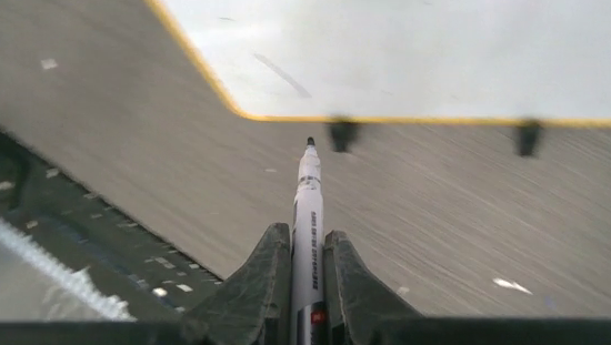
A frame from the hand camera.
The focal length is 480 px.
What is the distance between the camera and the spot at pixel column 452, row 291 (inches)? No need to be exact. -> 16 inches
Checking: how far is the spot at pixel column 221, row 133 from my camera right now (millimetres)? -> 450 millimetres
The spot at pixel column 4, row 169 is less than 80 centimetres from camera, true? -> Yes
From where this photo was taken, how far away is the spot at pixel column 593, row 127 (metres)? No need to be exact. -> 0.34 metres
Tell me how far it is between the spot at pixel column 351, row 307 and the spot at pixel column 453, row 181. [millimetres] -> 320 millimetres
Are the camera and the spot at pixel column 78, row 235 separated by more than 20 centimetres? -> Yes
